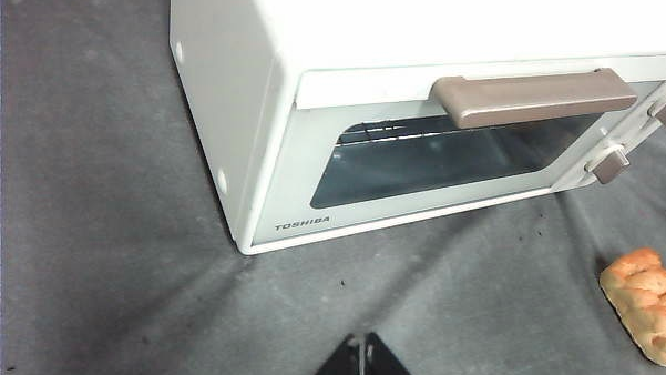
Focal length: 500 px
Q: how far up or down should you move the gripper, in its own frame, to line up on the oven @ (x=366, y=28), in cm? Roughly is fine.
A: Up by 8 cm
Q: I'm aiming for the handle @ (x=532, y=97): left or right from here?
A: Right
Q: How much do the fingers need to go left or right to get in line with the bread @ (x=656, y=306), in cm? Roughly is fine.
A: Right by 25 cm
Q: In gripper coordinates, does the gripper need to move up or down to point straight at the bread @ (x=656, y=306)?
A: Down
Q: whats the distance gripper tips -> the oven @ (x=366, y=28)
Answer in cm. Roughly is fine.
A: About 16 cm
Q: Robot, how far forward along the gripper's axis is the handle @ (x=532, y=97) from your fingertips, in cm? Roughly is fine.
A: About 17 cm
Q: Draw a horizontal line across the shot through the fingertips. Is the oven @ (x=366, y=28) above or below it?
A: Above
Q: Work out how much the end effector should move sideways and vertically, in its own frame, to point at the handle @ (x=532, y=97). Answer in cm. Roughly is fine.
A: Right by 9 cm, up by 4 cm
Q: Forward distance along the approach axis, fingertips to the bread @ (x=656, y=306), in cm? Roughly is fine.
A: About 28 cm
